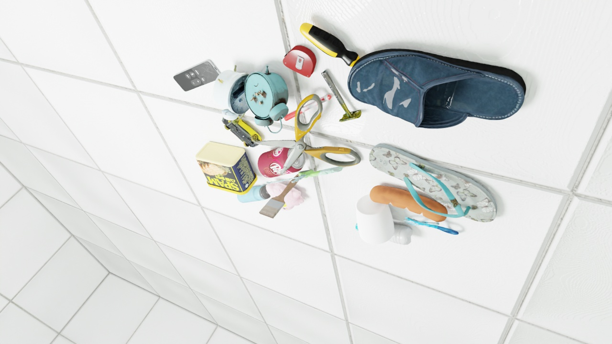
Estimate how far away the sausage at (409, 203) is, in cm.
91.5
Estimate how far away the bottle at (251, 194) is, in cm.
120.8
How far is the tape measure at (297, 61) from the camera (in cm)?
77.7
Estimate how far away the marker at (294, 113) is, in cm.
86.9
